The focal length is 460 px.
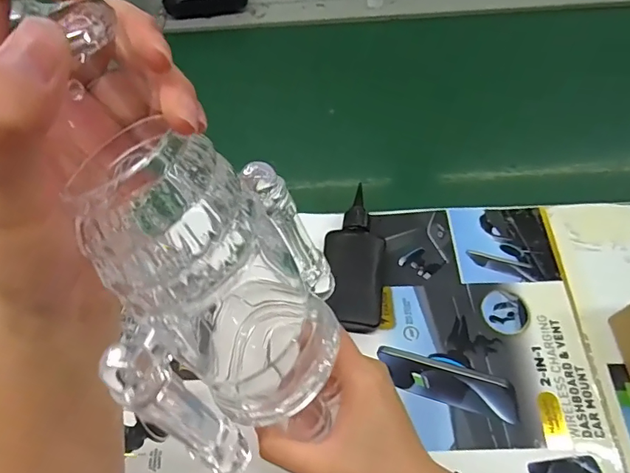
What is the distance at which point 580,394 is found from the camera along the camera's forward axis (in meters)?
0.384

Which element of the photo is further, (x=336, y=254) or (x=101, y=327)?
(x=336, y=254)

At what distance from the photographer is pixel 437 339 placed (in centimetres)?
40.3

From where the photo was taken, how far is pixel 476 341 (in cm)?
40.2

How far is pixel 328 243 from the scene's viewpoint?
0.429 meters

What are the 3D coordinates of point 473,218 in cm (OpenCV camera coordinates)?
(15.2, -1.6, 46.5)

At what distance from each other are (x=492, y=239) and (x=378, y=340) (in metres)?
0.152

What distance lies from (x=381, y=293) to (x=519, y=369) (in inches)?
5.06

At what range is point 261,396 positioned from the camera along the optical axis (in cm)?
23.0

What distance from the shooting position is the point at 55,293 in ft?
0.516

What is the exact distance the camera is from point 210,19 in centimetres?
63.1

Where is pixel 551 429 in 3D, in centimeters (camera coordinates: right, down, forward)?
(18.4, 15.2, 36.9)

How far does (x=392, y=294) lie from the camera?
0.421 m

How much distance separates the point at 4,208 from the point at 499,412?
37.2cm

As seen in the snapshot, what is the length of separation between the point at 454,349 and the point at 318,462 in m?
0.192

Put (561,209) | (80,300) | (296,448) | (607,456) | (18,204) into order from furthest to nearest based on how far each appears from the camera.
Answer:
1. (561,209)
2. (607,456)
3. (296,448)
4. (80,300)
5. (18,204)

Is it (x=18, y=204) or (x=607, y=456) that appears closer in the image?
(x=18, y=204)

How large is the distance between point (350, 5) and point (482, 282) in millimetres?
419

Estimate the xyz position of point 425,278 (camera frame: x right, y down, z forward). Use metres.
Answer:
(0.100, 0.040, 0.432)

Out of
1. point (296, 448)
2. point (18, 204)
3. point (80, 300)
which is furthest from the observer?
point (296, 448)

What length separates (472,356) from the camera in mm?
396

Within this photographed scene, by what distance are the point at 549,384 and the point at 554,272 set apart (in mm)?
104

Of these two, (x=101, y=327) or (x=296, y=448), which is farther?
(x=296, y=448)
